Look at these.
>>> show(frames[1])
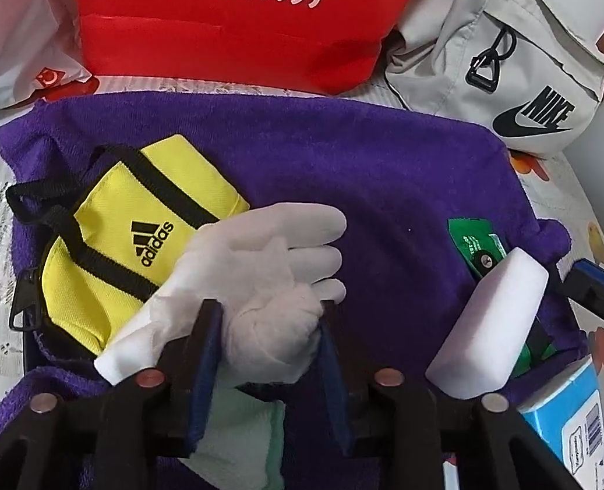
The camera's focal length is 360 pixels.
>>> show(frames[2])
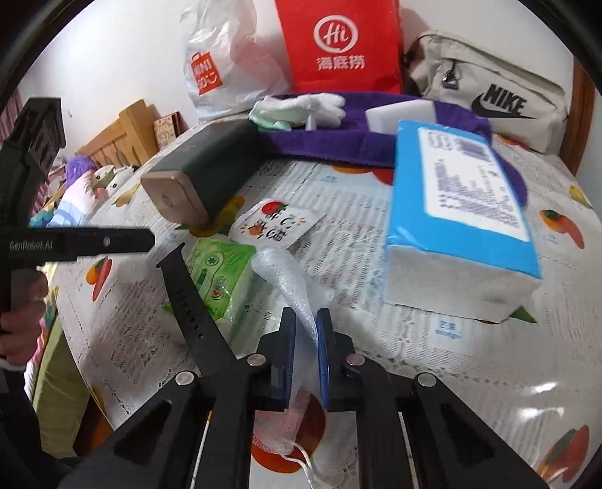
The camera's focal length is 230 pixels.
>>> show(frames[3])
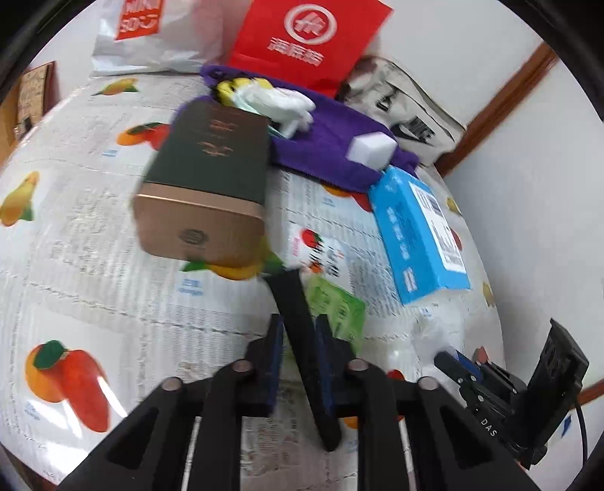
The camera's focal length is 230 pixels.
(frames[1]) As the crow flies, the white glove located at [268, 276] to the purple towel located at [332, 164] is 5 in.
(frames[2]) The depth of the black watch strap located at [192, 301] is 5 in.
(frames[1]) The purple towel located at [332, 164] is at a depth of 9 in.
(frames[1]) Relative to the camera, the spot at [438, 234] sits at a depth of 9 in.
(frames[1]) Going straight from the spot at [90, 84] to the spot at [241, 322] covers 9 in.
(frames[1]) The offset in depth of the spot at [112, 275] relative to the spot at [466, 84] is -5 in.
